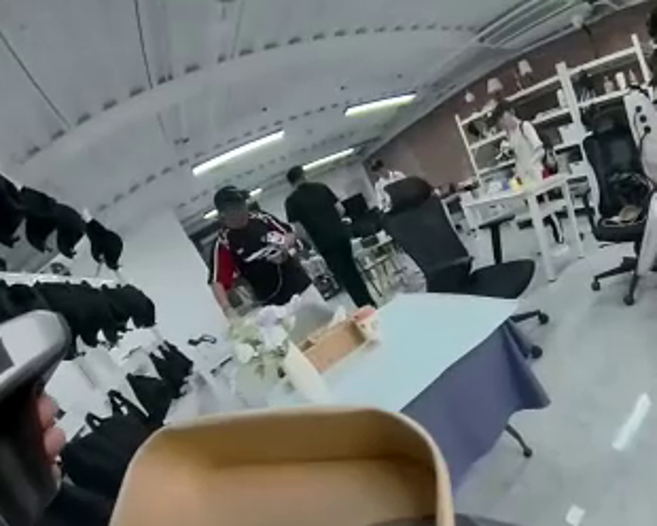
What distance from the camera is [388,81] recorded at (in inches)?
200.31

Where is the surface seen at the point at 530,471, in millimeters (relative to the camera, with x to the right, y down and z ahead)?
(720, 764, 852)

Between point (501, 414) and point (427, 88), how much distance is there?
601.0 centimetres

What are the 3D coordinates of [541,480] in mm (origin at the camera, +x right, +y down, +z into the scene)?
(727, 763, 788)

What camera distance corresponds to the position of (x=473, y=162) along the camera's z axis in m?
5.11

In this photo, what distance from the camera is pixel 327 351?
112.4cm

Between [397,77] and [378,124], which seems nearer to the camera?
[397,77]

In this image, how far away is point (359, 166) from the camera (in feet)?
22.49

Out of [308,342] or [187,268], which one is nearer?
[308,342]

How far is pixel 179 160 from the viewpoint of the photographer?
467.3 centimetres

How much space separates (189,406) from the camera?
1879mm

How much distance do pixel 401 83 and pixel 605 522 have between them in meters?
6.16

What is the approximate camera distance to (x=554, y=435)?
3.060 feet

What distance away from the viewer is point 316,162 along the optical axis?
6.62 meters

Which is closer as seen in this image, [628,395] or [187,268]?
[628,395]

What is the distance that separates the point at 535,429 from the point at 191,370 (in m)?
2.06

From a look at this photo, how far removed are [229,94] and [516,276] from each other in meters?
3.56

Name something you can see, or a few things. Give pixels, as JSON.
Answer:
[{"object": "tan container", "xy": [270, 493]}]
